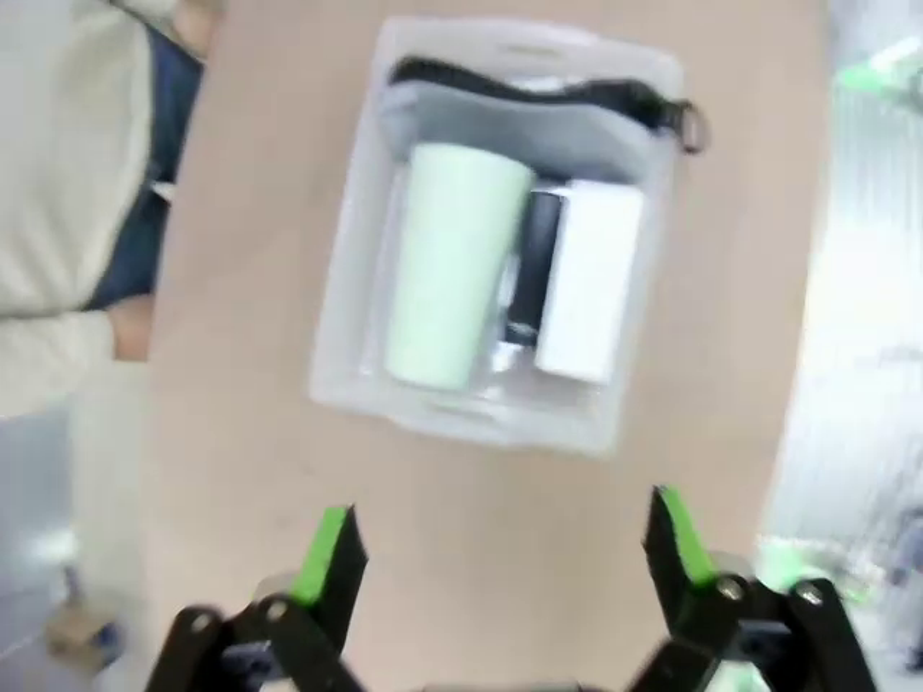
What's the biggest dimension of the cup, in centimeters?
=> In the real world, the longest dimension of the cup is about 16.9 cm.
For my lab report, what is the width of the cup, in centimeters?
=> The width of the cup is 7.2 cm.
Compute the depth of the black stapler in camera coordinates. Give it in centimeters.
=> The depth of the black stapler is 35.5 cm.
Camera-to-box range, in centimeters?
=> The distance from the camera to the box comes out to 33.6 cm.
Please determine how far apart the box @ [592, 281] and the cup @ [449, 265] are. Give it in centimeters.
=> The real-world distance between the box and the cup is approximately 9.6 cm.
